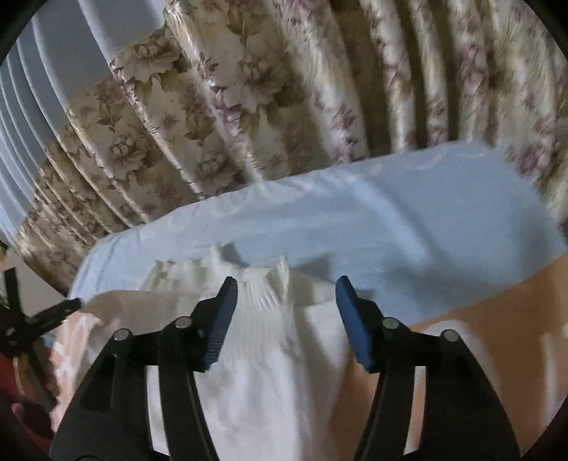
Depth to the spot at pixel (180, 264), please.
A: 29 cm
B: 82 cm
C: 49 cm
A
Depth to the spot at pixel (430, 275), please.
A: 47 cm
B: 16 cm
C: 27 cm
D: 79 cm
B
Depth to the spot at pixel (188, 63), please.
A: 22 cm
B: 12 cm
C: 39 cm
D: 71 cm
C
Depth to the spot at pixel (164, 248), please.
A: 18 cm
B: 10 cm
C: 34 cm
C
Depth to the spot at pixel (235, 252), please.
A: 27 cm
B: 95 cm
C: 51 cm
A
